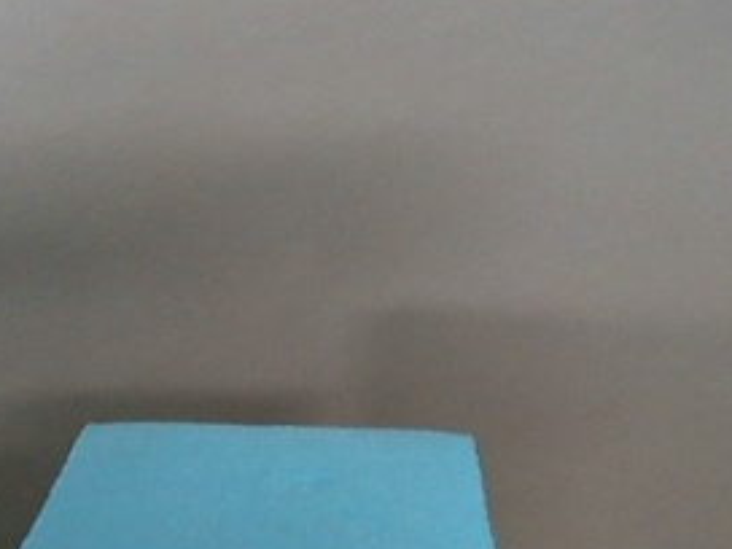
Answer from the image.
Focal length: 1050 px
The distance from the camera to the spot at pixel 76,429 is 24.1 centimetres.
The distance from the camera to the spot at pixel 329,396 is 23.5 centimetres.
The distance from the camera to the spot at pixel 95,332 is 23.4 centimetres.
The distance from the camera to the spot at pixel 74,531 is 13.0 centimetres.
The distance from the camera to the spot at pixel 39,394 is 23.9 centimetres.
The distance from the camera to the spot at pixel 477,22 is 21.0 centimetres.
